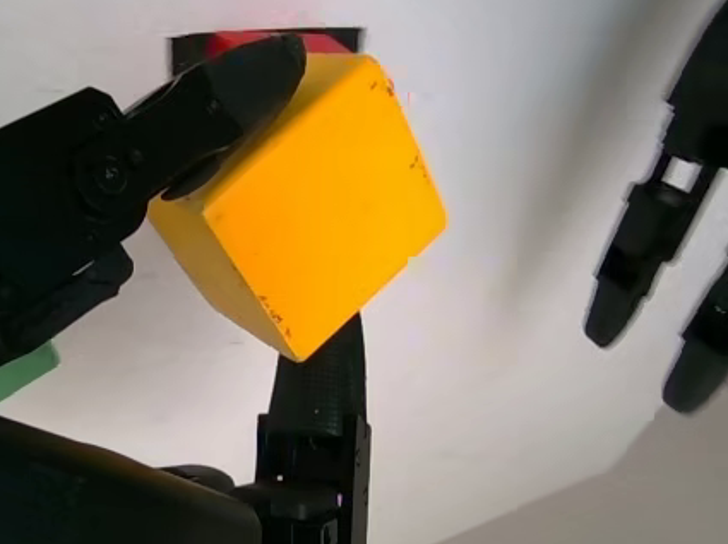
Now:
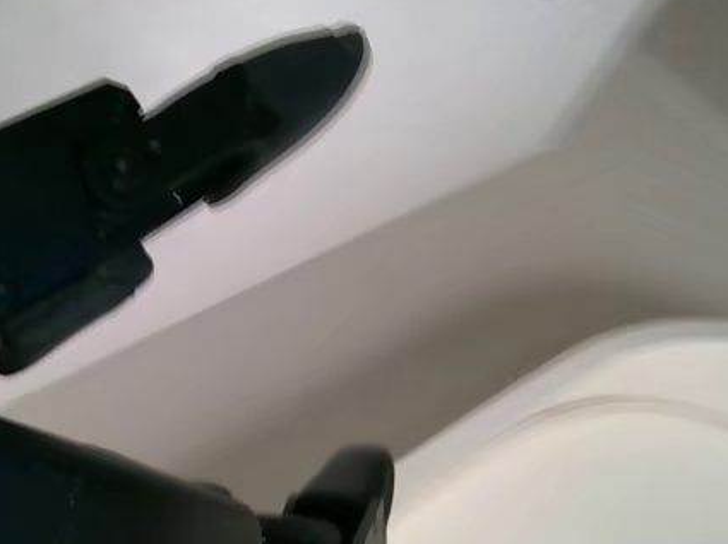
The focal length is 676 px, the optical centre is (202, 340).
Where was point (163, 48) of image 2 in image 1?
[253, 377]
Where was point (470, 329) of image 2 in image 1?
out of view
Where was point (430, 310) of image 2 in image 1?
out of view
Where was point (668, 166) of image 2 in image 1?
out of view
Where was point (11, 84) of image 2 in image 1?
[87, 408]
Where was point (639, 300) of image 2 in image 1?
out of view
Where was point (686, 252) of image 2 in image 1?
out of view
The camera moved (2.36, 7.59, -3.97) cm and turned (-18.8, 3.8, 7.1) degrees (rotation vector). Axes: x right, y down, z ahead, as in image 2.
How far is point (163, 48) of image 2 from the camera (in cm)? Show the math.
Match in image 1: (253, 377)
Lens distortion: small
With the camera's turn undone = (253, 377) rotated by (18.8, -3.8, -7.1) degrees = (199, 147)
Parallax in y = 147 − 48 = 99 px
Pixels from centre = 147 − 340 = -193 px
Depth = (focal length × move down − pixels from centre × move ahead) ÷ parallax = (676 × 7.59 − (-193) × (-3.97)) ÷ 99 = (5130.84 − 766.21) ÷ 99 = 4364.63 ÷ 99 = 44.1 cm
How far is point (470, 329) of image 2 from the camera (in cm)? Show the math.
Match in image 1: out of view, so can't triangulate
Estimated depth ≈ 104.1 cm
